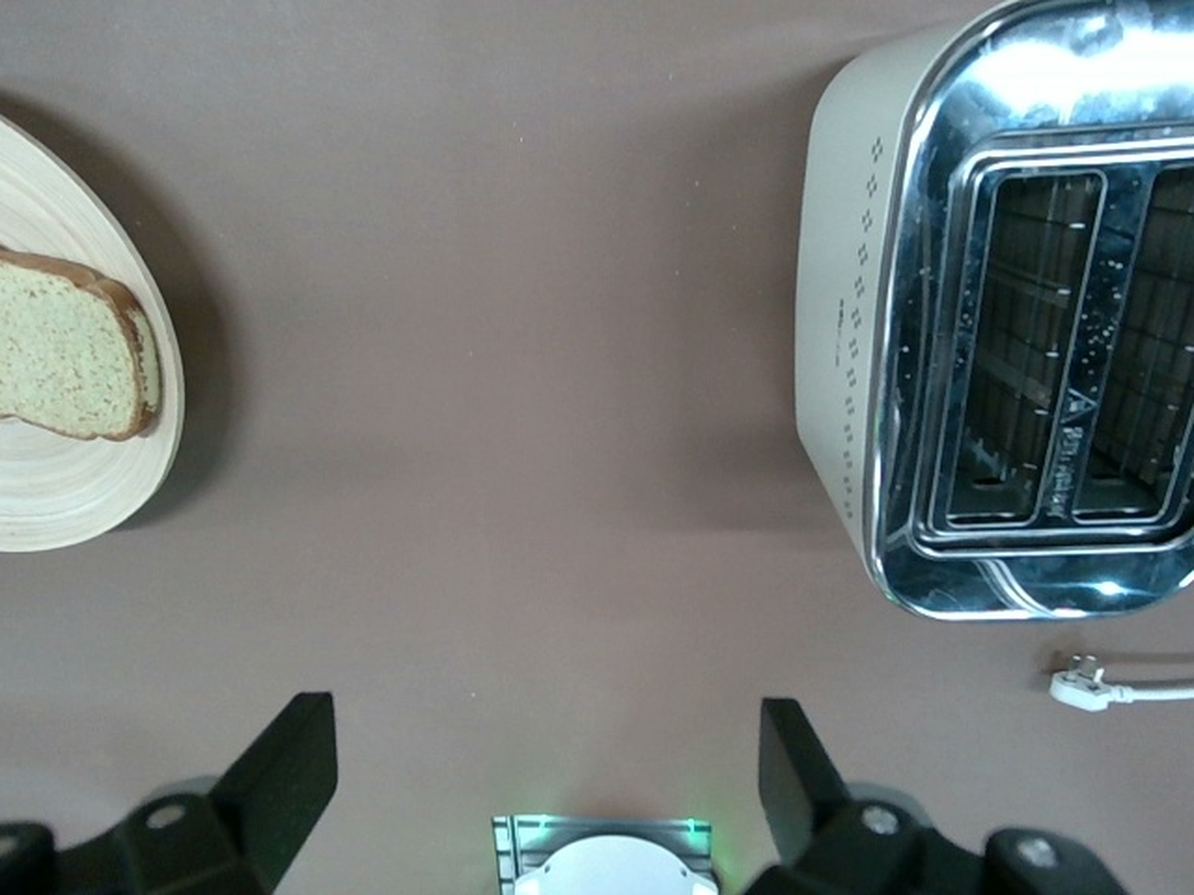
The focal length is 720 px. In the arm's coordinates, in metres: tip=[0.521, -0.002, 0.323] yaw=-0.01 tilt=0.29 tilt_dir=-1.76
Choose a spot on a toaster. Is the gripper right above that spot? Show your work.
Toaster: at (939, 135)
Spot straight below the gripper: (605, 346)
Offset right in the picture ≈ 0.121 m
Offset up in the picture ≈ 0.122 m
Picture right, in the arm's axes = (cos(yaw), sin(yaw)) = (cos(-0.01), sin(-0.01)) = (1.000, -0.010)
Picture up, in the arm's axes = (-sin(yaw), cos(yaw)) = (0.010, 1.000)
Move = offset right · picture right + offset up · picture up = 0.121 · (1.000, -0.010) + 0.122 · (0.010, 1.000) = (0.122, 0.121) m
New position = tip + move = (0.521, -0.002) + (0.122, 0.121) = (0.643, 0.119) m
Length of the move = √(0.122² + 0.121²) = 0.172 m
Lined up (within 0.02 m)? 0.172 ≥ 0.02, so no
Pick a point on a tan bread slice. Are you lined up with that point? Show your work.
Tan bread slice: at (81, 377)
Spot straight below the gripper: (605, 346)
Offset right in the picture ≈ -0.321 m
Offset up in the picture ≈ -0.008 m
Picture right, in the arm's axes = (cos(yaw), sin(yaw)) = (cos(-0.01), sin(-0.01)) = (1.000, -0.010)
Picture up, in the arm's axes = (-sin(yaw), cos(yaw)) = (0.010, 1.000)
Move = offset right · picture right + offset up · picture up = -0.321 · (1.000, -0.010) + (-0.008) · (0.010, 1.000) = (-0.321, -0.005) m
New position = tip + move = (0.521, -0.002) + (-0.321, -0.005) = (0.200, -0.007) m
Length of the move = √((-0.321)² + (-0.005)²) = 0.321 m
Lined up (within 0.02 m)? 0.321 ≥ 0.02, so no
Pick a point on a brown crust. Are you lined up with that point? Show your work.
Brown crust: at (109, 289)
Spot straight below the gripper: (605, 346)
Offset right in the picture ≈ -0.286 m
Offset up in the picture ≈ 0.046 m
Picture right, in the arm's axes = (cos(yaw), sin(yaw)) = (cos(-0.01), sin(-0.01)) = (1.000, -0.010)
Picture up, in the arm's axes = (-sin(yaw), cos(yaw)) = (0.010, 1.000)
Move = offset right · picture right + offset up · picture up = -0.286 · (1.000, -0.010) + 0.046 · (0.010, 1.000) = (-0.286, 0.049) m
New position = tip + move = (0.521, -0.002) + (-0.286, 0.049) = (0.235, 0.047) m
Length of the move = √((-0.286)² + 0.049²) = 0.290 m
Lined up (within 0.02 m)? 0.290 ≥ 0.02, so no
